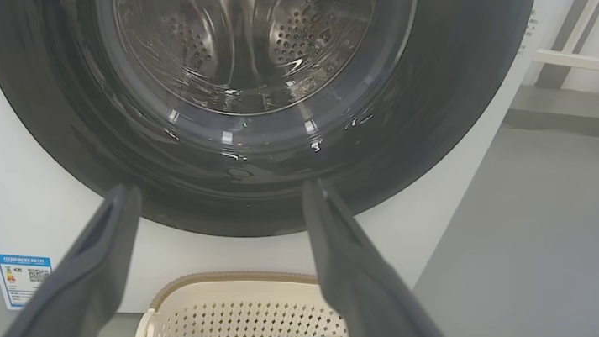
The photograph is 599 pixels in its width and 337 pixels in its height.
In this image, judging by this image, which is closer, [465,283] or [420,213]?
[420,213]

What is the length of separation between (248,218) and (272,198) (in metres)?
0.035

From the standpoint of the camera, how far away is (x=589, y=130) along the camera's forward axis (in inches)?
54.69

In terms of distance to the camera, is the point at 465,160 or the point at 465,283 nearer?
the point at 465,160

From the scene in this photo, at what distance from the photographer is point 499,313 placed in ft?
2.481

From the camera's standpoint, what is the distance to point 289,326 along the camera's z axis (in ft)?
1.894

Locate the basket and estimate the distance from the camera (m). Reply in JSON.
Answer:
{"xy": [233, 322], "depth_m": 0.559}

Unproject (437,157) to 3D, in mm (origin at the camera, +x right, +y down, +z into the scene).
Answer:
(136, -13, 444)

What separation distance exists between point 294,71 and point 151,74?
0.149 meters

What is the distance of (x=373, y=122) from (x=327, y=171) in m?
0.068

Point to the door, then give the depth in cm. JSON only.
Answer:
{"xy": [32, 36], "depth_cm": 30.4}

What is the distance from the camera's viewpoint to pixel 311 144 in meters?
0.458

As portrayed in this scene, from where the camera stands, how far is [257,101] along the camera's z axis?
0.447 meters

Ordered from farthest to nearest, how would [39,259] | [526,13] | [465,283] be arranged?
[465,283] > [39,259] > [526,13]

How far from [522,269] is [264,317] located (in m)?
0.537

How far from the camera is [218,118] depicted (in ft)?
1.450

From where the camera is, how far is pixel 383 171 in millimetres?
449

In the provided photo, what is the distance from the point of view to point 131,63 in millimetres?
373

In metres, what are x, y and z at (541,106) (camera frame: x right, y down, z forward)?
(0.741, -0.197, 1.389)
